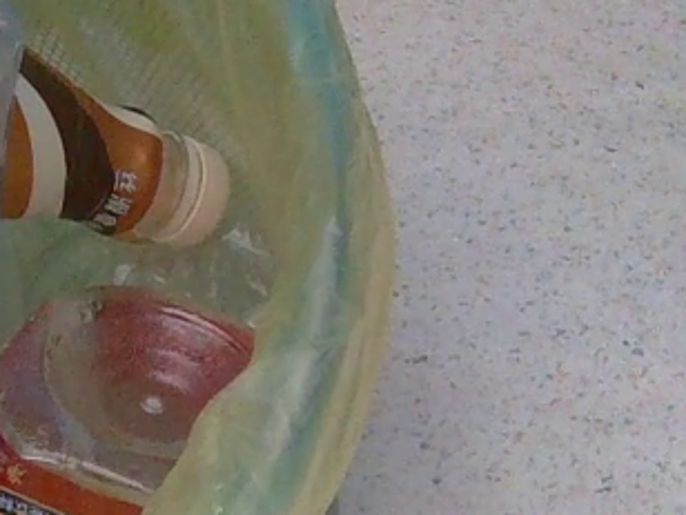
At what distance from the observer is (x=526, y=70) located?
517 millimetres

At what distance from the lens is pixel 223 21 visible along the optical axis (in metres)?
0.194

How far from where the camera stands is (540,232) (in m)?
0.462

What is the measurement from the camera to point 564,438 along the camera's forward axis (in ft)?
1.328

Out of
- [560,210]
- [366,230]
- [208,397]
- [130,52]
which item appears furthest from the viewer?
[560,210]

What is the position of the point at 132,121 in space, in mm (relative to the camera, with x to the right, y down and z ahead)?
(-57, -37, 237)

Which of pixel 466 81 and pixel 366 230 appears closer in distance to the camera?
pixel 366 230

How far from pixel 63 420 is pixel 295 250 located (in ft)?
0.205

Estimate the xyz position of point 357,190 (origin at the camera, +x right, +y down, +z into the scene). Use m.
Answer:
(0.002, -0.011, 0.143)

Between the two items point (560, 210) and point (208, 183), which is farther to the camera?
point (560, 210)

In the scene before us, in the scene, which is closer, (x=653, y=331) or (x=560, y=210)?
(x=653, y=331)

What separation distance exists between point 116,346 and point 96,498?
0.132 feet

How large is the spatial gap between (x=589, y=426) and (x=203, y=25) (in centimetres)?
27.9

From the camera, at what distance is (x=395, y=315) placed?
1.459 feet

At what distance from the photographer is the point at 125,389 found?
180mm

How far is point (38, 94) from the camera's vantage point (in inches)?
7.87

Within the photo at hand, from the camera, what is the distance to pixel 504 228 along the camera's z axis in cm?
46.4

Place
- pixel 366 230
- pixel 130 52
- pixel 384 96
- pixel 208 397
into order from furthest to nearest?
pixel 384 96
pixel 130 52
pixel 208 397
pixel 366 230

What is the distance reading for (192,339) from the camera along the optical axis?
7.64 inches

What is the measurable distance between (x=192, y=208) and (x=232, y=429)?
15.1cm

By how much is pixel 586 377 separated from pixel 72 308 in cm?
29.2

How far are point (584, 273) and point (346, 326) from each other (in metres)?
0.338

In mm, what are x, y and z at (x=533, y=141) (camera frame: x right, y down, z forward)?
(102, -62, 491)
